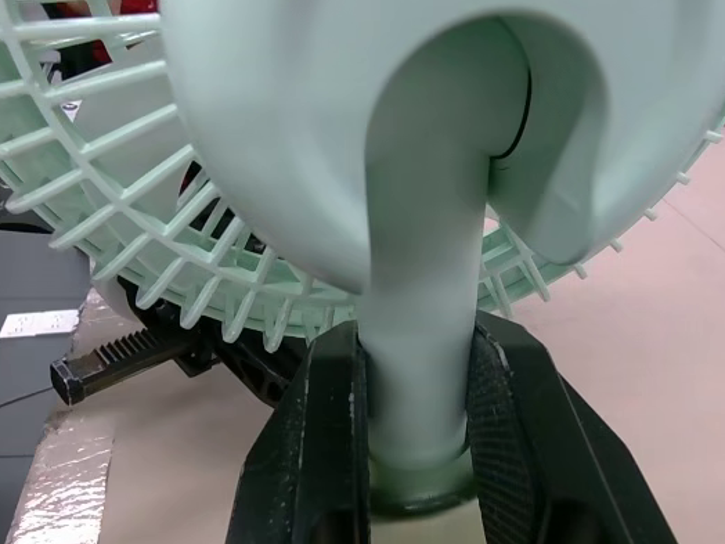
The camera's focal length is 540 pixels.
Between pixel 246,319 and pixel 97,166, the nearer to the camera turns out to be pixel 97,166.
Between pixel 540,169 and pixel 493,320, the nearer to the camera turns out to be pixel 540,169.
Between pixel 93,377 and pixel 2,168, the nearer to the camera turns out to be pixel 2,168.
The direct distance between pixel 540,169 and pixel 97,166 works out to 6 cm.
The range from the camera to pixel 491,132 is 6 cm.
Pixel 493,320 lies at a distance from pixel 491,132 of about 3 cm.
